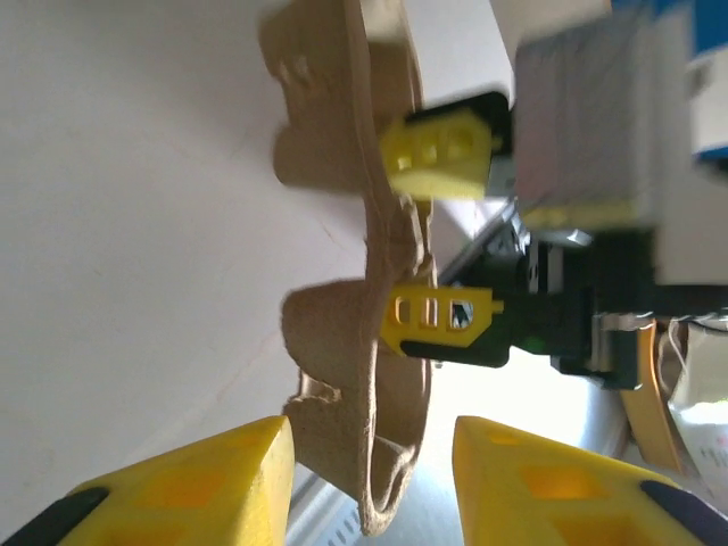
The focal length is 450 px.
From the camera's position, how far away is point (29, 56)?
0.896 feet

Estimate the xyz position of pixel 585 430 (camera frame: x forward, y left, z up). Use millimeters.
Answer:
(763, -379, -272)

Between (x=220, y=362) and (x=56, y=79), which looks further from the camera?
(x=220, y=362)

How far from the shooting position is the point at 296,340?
0.152 meters

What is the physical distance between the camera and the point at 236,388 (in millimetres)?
352

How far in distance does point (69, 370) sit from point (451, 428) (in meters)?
0.399

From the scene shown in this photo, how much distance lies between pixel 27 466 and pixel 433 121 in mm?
301

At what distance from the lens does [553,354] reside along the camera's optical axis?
0.458 ft

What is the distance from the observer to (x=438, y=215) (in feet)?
1.726

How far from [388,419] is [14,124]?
279 millimetres

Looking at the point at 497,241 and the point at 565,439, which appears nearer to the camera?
the point at 497,241

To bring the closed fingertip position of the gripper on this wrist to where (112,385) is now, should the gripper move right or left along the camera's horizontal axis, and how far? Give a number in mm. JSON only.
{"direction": "left", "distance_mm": 170}

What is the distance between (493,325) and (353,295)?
4.7 centimetres

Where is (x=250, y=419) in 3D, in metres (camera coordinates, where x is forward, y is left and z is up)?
(0.360, 0.092, -0.119)

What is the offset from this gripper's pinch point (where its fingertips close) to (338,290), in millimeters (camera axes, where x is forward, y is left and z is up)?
(52, 10, 29)

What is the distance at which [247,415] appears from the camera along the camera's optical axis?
358mm

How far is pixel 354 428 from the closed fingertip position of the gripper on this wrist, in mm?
47

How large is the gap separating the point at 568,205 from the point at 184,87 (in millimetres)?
331

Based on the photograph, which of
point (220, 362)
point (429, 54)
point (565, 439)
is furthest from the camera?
point (565, 439)

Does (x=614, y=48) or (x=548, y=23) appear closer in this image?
(x=614, y=48)

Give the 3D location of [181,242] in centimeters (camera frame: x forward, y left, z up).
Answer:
(33.0, 13.5, 2.2)

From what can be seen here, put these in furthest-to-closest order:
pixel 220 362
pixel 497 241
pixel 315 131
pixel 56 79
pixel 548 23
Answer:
pixel 548 23, pixel 497 241, pixel 220 362, pixel 56 79, pixel 315 131

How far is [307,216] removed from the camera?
0.405 m

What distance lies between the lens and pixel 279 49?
14.7cm

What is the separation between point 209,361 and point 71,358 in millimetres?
91

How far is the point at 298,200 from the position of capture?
399 millimetres

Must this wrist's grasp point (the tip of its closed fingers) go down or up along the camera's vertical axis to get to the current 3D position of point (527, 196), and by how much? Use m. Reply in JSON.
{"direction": "up", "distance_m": 0.051}
